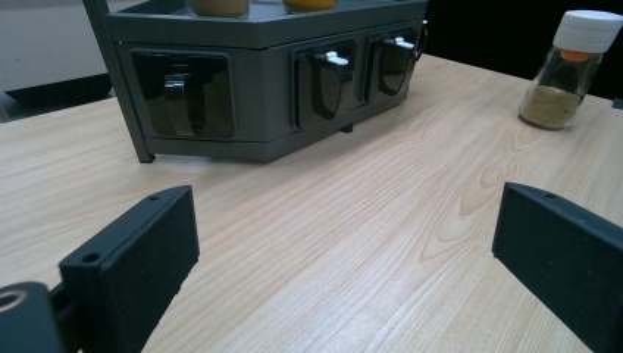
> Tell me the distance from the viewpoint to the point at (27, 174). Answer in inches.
14.0
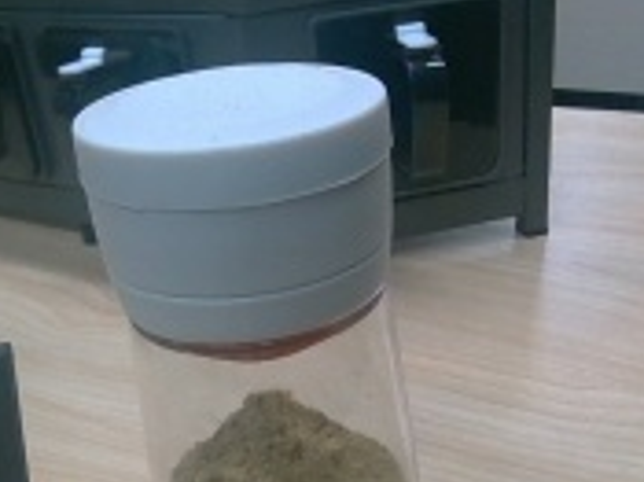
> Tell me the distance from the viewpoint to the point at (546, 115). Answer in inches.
15.0
